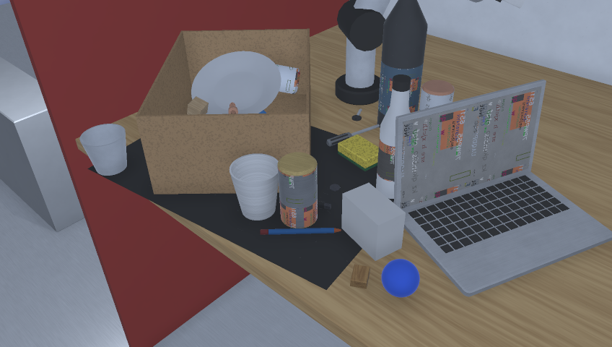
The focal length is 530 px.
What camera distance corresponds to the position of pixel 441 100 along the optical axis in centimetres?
108.1

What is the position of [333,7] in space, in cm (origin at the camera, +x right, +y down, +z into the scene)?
(9.0, -55.0, 177.3)

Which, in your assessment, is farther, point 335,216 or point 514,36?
point 514,36

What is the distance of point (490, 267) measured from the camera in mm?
834

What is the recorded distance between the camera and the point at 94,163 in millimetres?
1057

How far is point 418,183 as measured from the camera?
93.0cm

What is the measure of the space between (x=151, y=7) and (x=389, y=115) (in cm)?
69.3

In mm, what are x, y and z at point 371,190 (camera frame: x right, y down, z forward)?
(109, 28, 893)

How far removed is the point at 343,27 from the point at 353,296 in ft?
2.18

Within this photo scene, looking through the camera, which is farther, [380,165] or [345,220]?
[380,165]

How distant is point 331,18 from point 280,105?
0.63m

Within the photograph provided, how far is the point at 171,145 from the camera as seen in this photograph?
3.140 ft

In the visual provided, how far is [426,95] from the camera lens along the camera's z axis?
1.09 m

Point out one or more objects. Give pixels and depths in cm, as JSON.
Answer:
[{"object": "plate", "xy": [237, 82], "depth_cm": 110.1}, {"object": "block", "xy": [197, 106], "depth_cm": 101.2}, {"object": "ball", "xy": [400, 277], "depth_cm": 77.1}, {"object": "screwdriver", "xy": [346, 136], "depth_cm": 115.0}]

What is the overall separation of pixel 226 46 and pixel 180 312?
0.97 meters

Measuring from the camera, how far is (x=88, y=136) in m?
1.07

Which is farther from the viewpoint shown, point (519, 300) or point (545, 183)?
point (545, 183)

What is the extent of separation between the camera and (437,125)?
889 mm
